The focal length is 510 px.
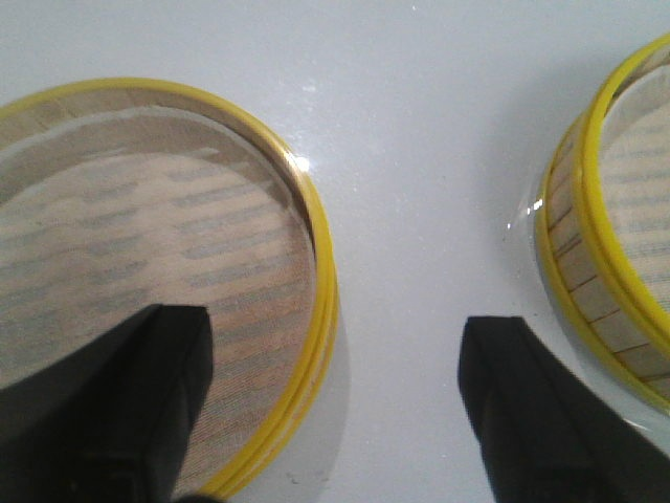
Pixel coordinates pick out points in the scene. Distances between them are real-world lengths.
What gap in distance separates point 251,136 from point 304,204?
56 mm

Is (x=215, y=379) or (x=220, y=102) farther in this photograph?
(x=220, y=102)

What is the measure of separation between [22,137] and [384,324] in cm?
23.2

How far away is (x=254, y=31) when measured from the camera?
357 mm

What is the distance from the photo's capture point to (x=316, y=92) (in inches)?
13.28

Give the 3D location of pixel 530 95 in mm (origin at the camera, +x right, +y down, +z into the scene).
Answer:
(125, -85, 332)

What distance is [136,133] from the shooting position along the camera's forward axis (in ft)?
1.00

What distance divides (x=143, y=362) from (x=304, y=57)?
0.29 m

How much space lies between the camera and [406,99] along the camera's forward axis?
0.33 metres

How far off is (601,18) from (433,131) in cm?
14.7

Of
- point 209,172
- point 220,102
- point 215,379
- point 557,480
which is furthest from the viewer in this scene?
point 209,172

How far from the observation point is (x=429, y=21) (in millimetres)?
356

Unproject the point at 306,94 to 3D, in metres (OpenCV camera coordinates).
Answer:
(-0.020, -0.088, 0.337)

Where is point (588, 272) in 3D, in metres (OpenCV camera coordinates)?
(0.121, 0.021, 0.248)

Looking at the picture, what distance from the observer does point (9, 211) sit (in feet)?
0.99

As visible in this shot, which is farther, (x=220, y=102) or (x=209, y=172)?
(x=209, y=172)

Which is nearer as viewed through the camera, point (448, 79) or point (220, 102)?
point (220, 102)

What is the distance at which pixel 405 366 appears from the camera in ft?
0.89

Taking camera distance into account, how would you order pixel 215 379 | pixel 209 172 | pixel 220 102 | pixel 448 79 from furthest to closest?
pixel 448 79
pixel 209 172
pixel 220 102
pixel 215 379

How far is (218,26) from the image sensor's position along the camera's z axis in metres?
0.36

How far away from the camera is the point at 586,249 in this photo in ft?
0.80

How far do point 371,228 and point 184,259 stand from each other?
0.11 m

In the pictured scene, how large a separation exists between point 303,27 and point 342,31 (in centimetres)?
2.8
